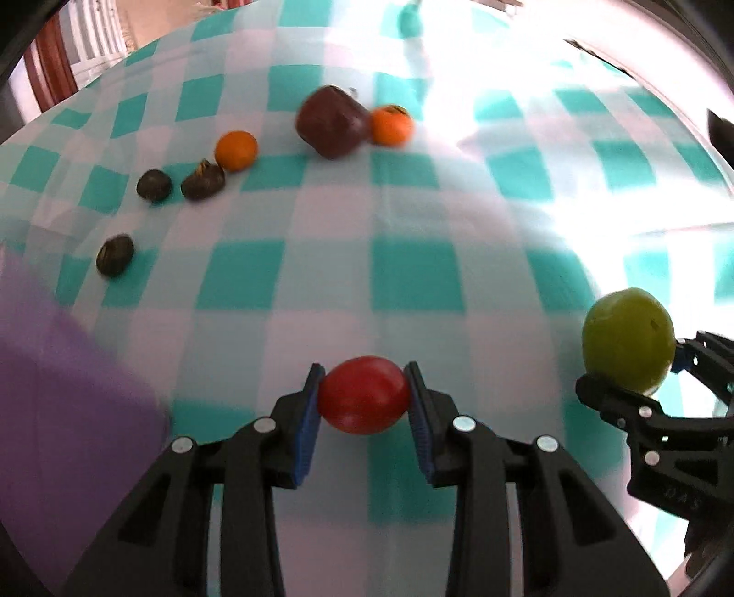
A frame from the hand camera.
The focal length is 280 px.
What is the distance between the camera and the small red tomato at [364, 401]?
9.7 centimetres
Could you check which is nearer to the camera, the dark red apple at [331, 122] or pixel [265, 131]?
the dark red apple at [331, 122]
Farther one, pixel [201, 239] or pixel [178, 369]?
pixel [201, 239]
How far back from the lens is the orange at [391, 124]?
22.6 centimetres
